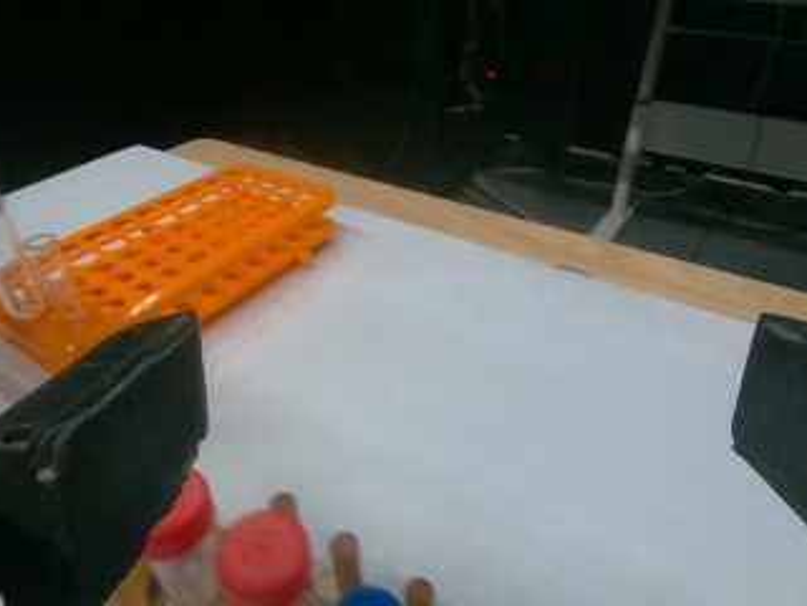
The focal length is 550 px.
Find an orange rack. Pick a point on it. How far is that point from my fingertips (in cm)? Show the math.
Where the fingertips would meet: at (455, 334), depth: about 11.2 cm
Orange rack: at (185, 253), depth: about 38.2 cm
Ahead = object depth - fingertip depth = 38.2 - 11.2 = 27.0 cm
Right of the fingertips: about -16.7 cm
Down from the fingertips: about -4.0 cm
Straight-line distance = sqrt(ahead^2 + right^2 + down^2) = sqrt(27.0^2 + (-16.7)^2 + (-4.0)^2) = 32.0 cm
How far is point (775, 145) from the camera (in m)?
1.455
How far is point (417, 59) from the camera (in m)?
1.516
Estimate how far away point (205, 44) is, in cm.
153.0
